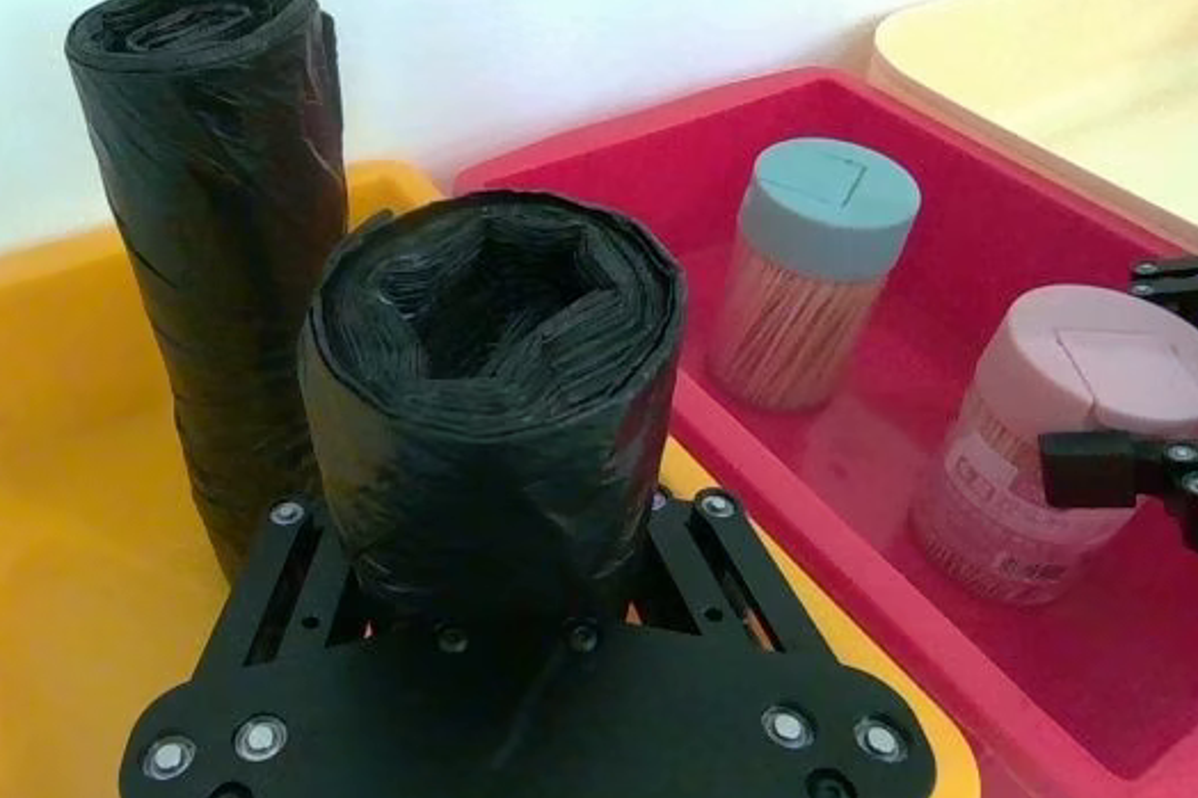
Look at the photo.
**Determine whether the garbage bag at (456, 515) is wider than 0.025 metres.**
Yep

**Not the pixel distance, the real one: how far is the garbage bag at (456, 515) from the pink-lidded jar at (1080, 355) (meters)? Just the number.**
0.191

**hey which is further back, the garbage bag at (456, 515) or the pink-lidded jar at (1080, 355)**
pink-lidded jar

